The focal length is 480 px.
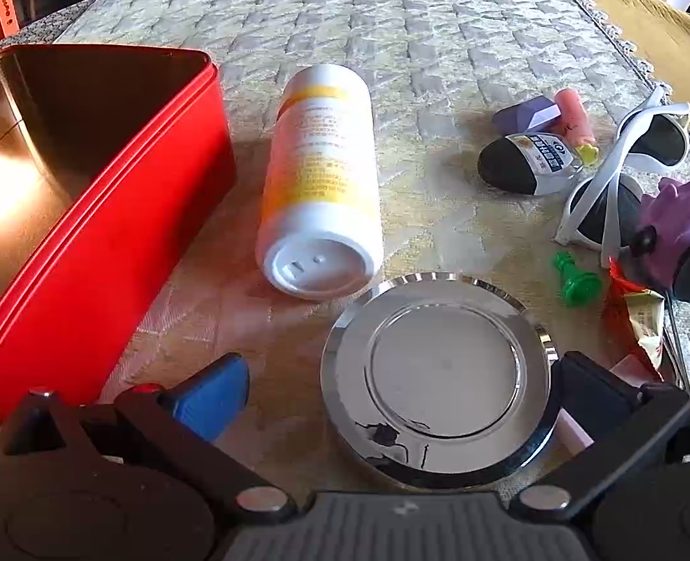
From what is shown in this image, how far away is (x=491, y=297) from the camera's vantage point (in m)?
0.147

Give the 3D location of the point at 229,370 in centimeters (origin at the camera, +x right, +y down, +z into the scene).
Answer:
(-3.2, 2.5, 12.7)

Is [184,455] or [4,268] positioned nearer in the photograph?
[184,455]

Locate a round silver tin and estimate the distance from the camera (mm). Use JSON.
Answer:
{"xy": [438, 376], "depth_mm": 136}

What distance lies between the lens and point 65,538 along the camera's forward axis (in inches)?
1.97

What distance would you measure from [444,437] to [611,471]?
0.064m

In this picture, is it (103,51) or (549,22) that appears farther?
(549,22)

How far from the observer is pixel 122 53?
0.651 feet

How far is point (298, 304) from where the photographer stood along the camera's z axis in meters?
0.184

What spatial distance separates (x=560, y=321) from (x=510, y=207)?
0.064 metres

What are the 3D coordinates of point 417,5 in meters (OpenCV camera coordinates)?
(0.056, -0.231, 0.357)

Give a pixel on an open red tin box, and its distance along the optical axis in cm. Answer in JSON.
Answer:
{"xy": [107, 211], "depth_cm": 14.6}

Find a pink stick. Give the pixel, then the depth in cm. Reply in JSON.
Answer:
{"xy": [573, 114], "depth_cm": 23.7}

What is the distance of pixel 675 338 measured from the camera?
166 millimetres

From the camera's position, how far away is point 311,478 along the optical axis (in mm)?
145

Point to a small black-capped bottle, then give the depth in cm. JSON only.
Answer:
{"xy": [529, 164], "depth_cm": 21.0}

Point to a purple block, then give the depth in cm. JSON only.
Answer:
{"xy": [525, 114], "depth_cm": 23.5}

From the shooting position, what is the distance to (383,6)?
0.356m

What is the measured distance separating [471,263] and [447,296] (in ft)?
0.160

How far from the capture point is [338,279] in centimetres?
17.3

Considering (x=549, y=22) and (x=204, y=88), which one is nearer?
(x=204, y=88)

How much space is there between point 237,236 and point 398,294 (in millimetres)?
86
